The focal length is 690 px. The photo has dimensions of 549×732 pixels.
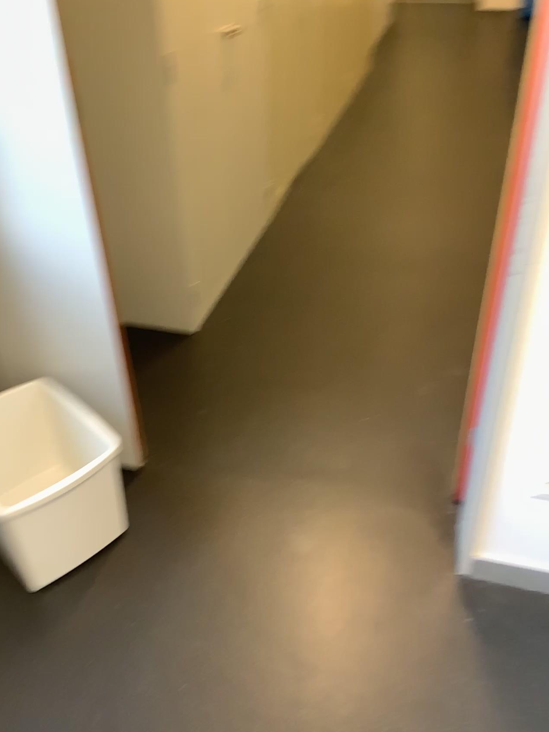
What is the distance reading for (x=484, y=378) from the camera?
1440 millimetres

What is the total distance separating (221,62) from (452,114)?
265cm

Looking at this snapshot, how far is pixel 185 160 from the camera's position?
2.36 metres

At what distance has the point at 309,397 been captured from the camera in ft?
7.58

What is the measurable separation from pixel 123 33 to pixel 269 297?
117 centimetres

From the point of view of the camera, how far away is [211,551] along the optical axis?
182cm

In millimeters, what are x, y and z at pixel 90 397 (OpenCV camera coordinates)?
(-508, 88, 1912)

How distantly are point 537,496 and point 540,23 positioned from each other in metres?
0.97

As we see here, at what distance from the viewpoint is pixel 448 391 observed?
2317 mm

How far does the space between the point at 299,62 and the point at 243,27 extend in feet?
3.45

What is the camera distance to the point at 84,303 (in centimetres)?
173

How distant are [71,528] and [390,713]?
851mm

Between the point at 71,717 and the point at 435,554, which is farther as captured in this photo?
the point at 435,554

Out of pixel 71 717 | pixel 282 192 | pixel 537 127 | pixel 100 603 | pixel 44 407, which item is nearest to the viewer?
pixel 537 127

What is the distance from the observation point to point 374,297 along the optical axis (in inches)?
111

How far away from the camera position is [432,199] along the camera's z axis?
3.59m

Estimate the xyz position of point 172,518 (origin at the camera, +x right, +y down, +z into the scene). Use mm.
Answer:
(-281, 419, 1917)

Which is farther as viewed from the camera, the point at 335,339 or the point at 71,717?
the point at 335,339

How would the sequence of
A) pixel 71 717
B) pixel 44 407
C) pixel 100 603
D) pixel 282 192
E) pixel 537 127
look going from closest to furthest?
pixel 537 127 → pixel 71 717 → pixel 100 603 → pixel 44 407 → pixel 282 192

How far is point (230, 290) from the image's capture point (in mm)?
2899

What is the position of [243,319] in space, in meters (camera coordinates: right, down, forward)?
(-0.12, -0.18, 2.71)

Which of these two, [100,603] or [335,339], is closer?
[100,603]

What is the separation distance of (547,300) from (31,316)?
1.25 m
